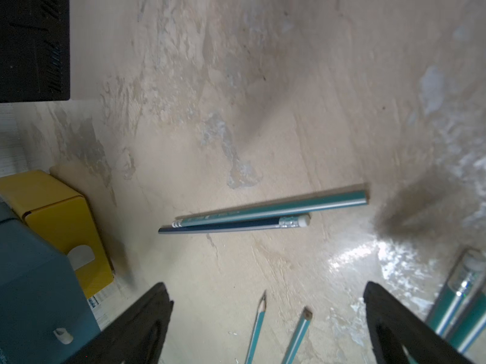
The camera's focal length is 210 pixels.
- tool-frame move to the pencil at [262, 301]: 0.004m left, 0.084m down, 0.056m forward
